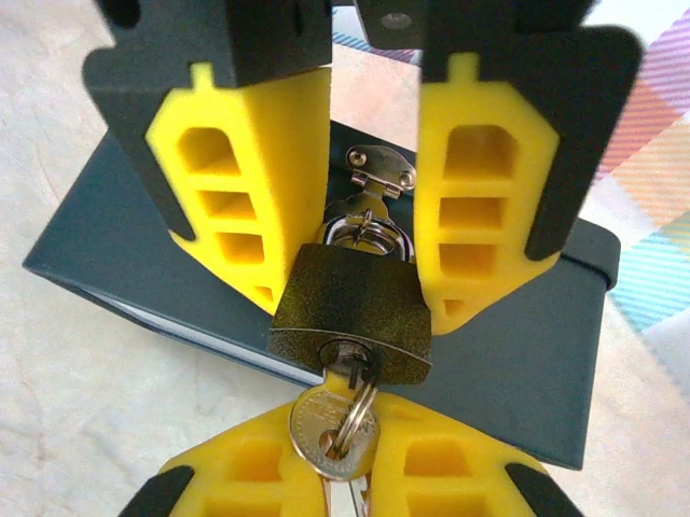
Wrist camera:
Straight-line from the fingertips, is the padlock at <350, 312> further than 0.01 meters away?
a) No b) Yes
b
In the photo, compared with the padlock at <350, 312>, is the seated key at <332, 431> down or up?
a) up b) down
b
